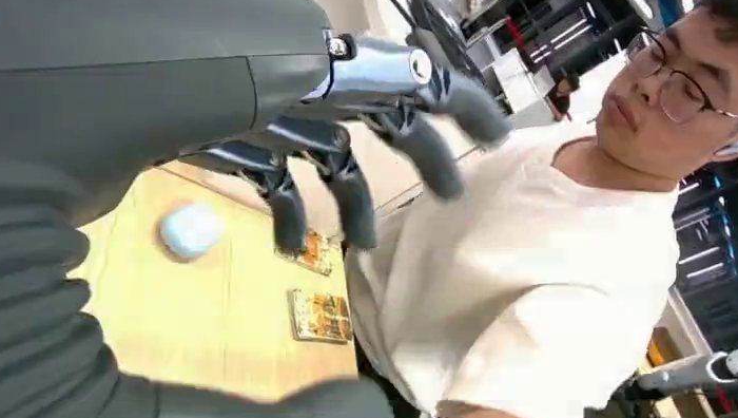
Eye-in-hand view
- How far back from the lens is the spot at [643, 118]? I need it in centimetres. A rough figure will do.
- 47 cm.
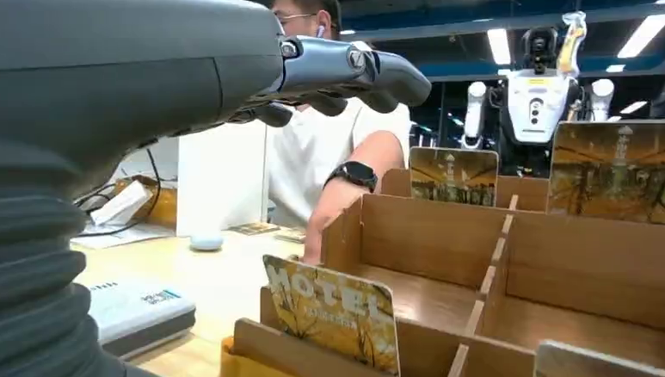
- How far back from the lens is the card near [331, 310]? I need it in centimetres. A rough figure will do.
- 13 cm.
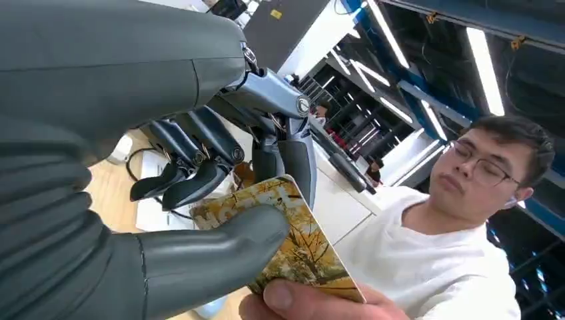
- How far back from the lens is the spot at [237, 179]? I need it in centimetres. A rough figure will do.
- 59 cm.
